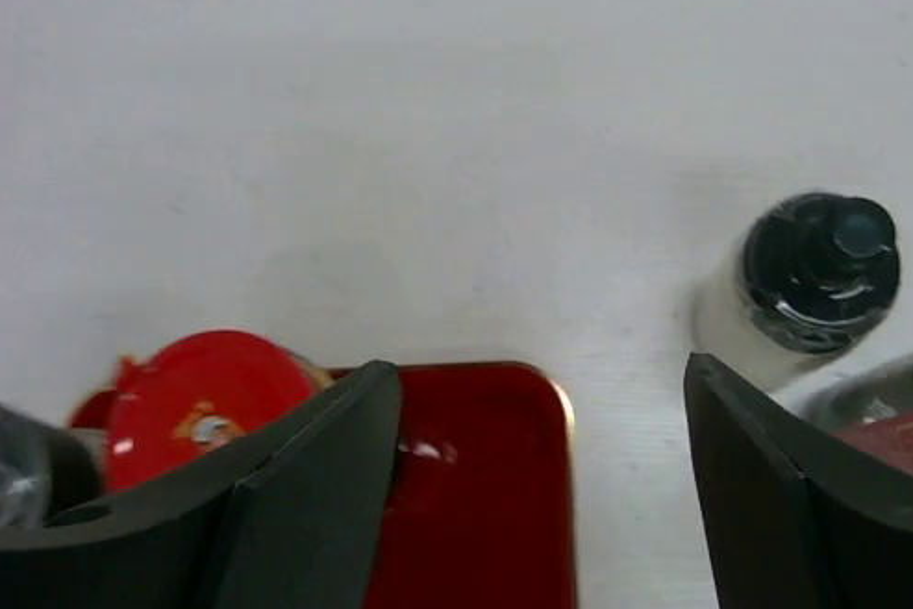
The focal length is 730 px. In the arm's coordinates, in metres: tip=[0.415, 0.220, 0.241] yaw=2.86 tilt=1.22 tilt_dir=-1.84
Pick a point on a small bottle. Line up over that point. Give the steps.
Small bottle: at (806, 284)
Spot straight below the gripper: (572, 469)
Error right in the image ~ 0.088 m
Error up in the image ~ 0.053 m
Image right, in the arm's axes = (cos(yaw), sin(yaw)) = (cos(2.86), sin(2.86)) = (-0.961, 0.278)
Image up, in the arm's axes = (-sin(yaw), cos(yaw)) = (-0.278, -0.961)
Move = error right * image right + error up * image up = 0.088 * (-0.961, 0.278) + 0.053 * (-0.278, -0.961) = (-0.099, -0.026) m
New position = tip + move = (0.415, 0.220) + (-0.099, -0.026) = (0.316, 0.194) m
Length of the move = sqrt((-0.099)**2 + (-0.026)**2) = 0.102 m
Lined up before the move (within 0.02 m)? 0.102 >= 0.02, so no
